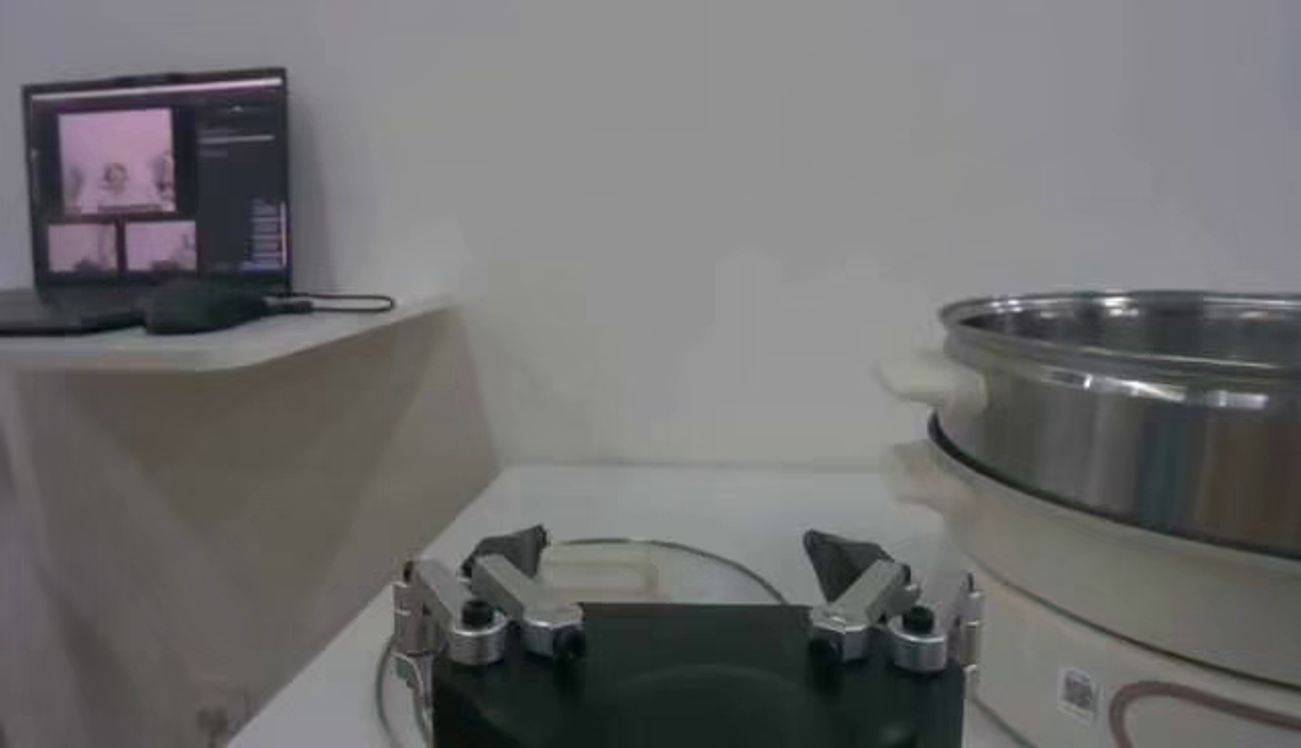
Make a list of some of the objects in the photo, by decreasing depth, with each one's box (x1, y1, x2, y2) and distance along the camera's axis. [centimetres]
1. black laptop: [0, 69, 291, 335]; 79.5 cm
2. black computer mouse: [140, 278, 270, 335]; 53.4 cm
3. stainless steel steamer: [933, 291, 1301, 557]; 27.3 cm

